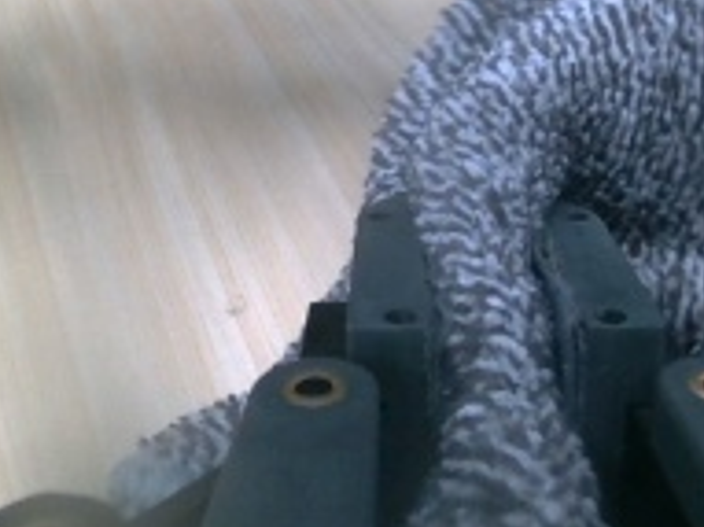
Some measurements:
distance the surface at [495, 488] to the surface at [606, 171] - 4.7 cm
camera range to the surface at [403, 348] - 7.5 cm
3D distance between the surface at [466, 440] and the surface at [591, 97] - 4.5 cm
extra depth of the surface at [591, 97] over the surface at [495, 488] - 2.4 cm
the surface at [16, 359]-the surface at [606, 171] closer to camera - the surface at [606, 171]
the surface at [514, 444] to the surface at [403, 348] dist - 1.3 cm
